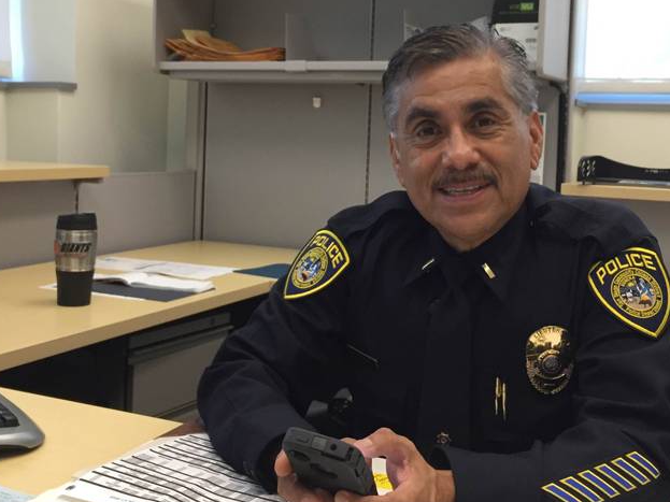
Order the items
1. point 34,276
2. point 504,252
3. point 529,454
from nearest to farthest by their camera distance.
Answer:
1. point 529,454
2. point 504,252
3. point 34,276

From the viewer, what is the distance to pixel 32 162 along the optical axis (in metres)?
2.82

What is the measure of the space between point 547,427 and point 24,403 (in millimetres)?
759

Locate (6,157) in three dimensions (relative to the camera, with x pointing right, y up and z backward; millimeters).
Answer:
(-1092, 311, -2934)

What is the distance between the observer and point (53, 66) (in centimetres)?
292

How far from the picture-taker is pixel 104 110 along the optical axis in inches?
120

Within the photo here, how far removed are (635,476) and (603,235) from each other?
350 mm

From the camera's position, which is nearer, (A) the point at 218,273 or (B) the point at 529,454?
(B) the point at 529,454

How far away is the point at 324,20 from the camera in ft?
10.0

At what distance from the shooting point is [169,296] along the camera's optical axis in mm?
2166

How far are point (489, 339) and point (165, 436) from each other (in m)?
0.46

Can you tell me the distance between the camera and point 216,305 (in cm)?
221

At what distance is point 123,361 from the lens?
202 cm

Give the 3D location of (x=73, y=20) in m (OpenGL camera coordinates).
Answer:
(-0.85, 0.75, -2.87)

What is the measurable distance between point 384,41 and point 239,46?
0.56 metres

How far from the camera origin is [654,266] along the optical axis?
1.21 meters

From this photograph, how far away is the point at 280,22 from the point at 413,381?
6.98 feet

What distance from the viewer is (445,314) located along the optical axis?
4.06ft

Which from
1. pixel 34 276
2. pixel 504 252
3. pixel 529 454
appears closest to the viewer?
pixel 529 454

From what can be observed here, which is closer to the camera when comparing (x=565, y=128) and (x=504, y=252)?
(x=504, y=252)

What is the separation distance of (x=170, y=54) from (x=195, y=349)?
3.84 feet

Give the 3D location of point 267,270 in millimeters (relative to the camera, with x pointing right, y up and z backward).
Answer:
(-203, -57, -2669)

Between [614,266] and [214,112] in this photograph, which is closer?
[614,266]
